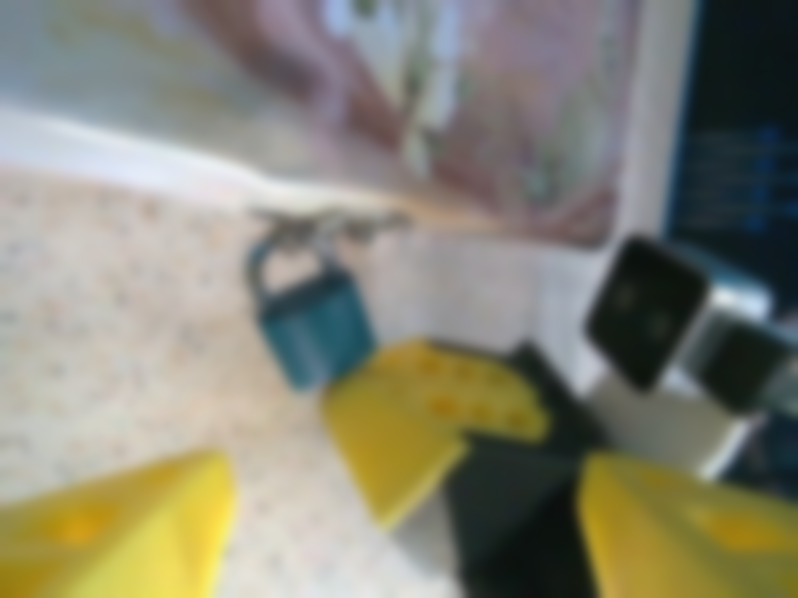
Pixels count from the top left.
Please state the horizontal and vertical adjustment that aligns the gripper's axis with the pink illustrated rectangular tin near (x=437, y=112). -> 1 centimeter right and 6 centimeters up, then it's aligned.
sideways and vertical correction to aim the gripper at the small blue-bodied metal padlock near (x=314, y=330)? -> Go 2 centimeters left and 2 centimeters up.
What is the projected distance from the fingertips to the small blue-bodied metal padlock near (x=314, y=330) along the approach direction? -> About 3 centimeters.
